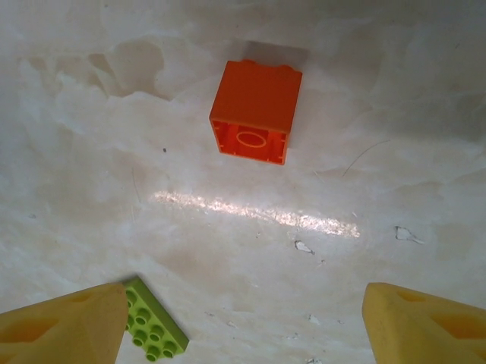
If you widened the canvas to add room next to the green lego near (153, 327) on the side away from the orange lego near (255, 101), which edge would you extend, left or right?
Left
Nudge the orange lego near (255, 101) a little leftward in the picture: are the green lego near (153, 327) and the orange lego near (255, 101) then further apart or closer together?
Closer together
